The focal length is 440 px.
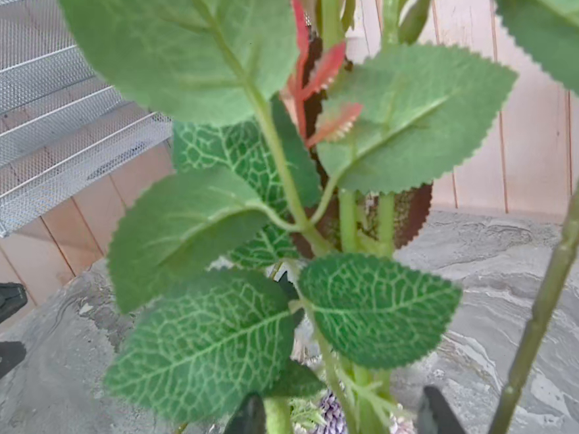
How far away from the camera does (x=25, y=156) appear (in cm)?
67.9

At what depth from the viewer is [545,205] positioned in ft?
1.750

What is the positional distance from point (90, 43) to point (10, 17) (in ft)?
2.550

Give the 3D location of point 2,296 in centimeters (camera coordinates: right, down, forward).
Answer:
(-19.2, 4.8, 33.2)

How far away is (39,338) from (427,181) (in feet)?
2.236

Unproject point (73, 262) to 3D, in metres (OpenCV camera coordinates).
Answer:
(-0.369, 0.067, 0.828)

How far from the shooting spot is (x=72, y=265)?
826 millimetres

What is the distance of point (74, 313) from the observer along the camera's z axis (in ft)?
2.207

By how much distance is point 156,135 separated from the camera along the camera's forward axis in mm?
789

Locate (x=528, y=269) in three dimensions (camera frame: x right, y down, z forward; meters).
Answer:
(0.257, 0.052, 0.456)

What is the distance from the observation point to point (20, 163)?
68.2cm

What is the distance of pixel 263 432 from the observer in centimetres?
8.9

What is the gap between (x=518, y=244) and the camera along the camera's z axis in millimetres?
488

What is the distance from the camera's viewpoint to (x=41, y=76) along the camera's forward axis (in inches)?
25.53
